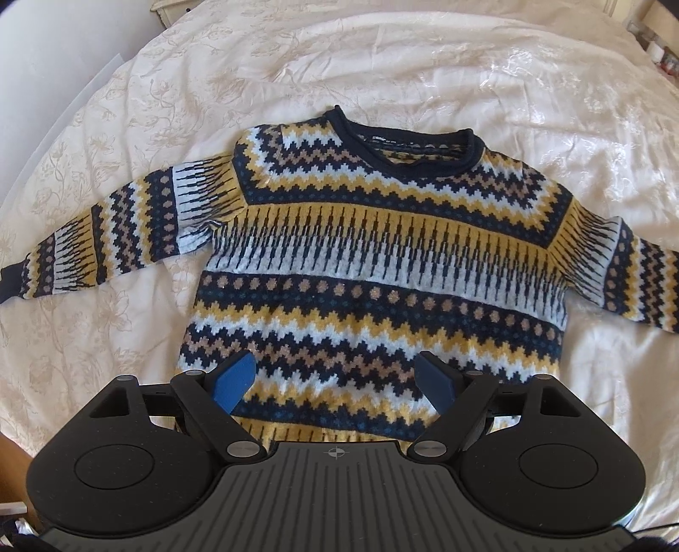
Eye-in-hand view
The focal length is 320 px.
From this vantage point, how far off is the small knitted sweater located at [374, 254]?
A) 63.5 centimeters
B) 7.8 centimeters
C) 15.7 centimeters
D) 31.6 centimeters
D
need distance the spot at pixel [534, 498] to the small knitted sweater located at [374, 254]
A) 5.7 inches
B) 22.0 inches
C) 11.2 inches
C
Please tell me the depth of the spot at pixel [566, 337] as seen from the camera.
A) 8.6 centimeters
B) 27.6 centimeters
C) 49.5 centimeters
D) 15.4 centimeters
B
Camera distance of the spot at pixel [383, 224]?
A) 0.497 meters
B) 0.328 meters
B
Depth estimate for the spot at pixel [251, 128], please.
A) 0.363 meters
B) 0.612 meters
A
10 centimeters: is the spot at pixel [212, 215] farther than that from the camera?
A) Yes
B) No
A
